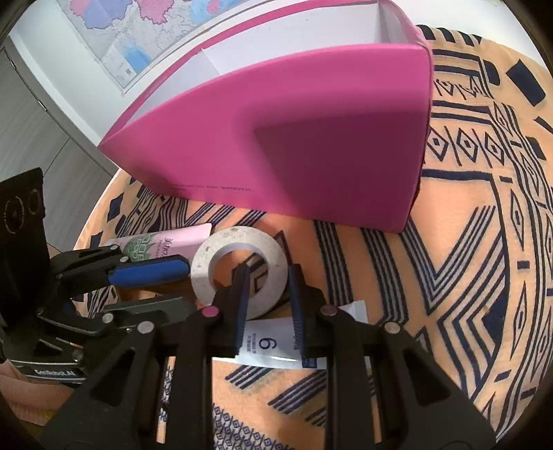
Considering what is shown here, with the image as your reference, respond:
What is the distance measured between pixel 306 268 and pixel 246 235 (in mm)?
42

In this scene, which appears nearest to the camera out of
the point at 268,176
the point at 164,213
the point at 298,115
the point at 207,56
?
the point at 298,115

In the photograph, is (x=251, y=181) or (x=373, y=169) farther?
(x=251, y=181)

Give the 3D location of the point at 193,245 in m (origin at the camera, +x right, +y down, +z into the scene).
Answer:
(-0.060, 0.022, 0.162)

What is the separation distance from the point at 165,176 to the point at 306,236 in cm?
13.3

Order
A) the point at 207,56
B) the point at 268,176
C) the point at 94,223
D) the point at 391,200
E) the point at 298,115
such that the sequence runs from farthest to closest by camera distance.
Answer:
the point at 94,223 → the point at 207,56 → the point at 268,176 → the point at 391,200 → the point at 298,115

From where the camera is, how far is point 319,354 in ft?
0.216

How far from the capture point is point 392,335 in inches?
2.32

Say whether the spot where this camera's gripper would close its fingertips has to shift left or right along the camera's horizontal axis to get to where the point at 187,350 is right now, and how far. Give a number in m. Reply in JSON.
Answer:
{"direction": "left", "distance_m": 0.028}

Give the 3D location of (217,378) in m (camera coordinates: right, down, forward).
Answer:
(-0.033, 0.104, 0.106)

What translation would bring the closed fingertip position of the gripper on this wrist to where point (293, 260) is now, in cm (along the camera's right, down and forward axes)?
(1.5, -1.0, 0.2)

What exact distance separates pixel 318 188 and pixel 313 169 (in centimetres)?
1.5

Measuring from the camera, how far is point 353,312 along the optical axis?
0.304 ft

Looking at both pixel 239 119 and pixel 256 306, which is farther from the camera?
pixel 256 306

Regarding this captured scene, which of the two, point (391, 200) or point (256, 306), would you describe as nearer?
point (391, 200)

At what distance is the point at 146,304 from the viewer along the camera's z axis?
0.087 metres

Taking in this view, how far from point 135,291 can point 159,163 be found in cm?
13.2

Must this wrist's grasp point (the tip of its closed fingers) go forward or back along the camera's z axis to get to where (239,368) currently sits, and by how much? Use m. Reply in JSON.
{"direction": "back", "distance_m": 0.024}

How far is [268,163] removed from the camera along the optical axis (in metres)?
0.101

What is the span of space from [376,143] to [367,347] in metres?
0.074

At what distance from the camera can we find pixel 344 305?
99 millimetres

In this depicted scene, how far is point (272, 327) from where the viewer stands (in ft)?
0.332

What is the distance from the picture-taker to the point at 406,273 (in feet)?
0.316

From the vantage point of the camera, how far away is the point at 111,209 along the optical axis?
1.035ft

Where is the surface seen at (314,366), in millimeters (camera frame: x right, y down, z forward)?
(23, 75, 87)

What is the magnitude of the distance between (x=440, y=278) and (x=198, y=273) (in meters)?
0.143

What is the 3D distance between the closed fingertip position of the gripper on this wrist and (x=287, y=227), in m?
0.037
